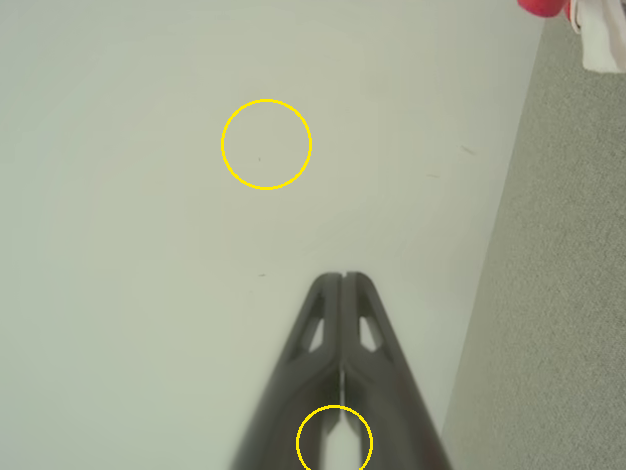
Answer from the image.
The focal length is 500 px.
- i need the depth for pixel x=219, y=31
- 47.4 cm
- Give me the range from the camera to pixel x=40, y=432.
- 65.6 cm
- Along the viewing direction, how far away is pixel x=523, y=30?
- 46.5 cm
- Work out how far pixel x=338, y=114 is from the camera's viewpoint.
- 50.4 cm
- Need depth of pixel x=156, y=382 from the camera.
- 62.6 cm
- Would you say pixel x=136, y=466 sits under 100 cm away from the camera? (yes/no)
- yes
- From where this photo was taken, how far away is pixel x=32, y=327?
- 59.3 cm
